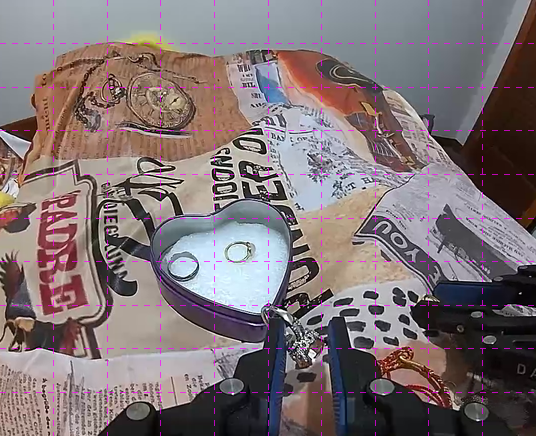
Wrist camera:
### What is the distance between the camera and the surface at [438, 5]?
Around 117.6 centimetres.

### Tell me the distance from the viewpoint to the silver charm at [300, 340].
Around 13.4 centimetres.

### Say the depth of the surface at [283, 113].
Around 42.2 centimetres.

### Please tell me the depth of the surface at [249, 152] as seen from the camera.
Around 33.2 centimetres.

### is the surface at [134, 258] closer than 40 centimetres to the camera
Yes.

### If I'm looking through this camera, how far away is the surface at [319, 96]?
Around 60.7 centimetres.

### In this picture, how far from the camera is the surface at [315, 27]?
Around 121.1 centimetres.

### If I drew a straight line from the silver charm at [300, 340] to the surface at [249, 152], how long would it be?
Around 23.8 centimetres.

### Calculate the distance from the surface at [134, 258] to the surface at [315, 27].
Around 137.6 centimetres.

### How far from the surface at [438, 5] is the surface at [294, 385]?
Around 183.7 centimetres.

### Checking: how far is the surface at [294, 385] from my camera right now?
Around 14.6 centimetres.

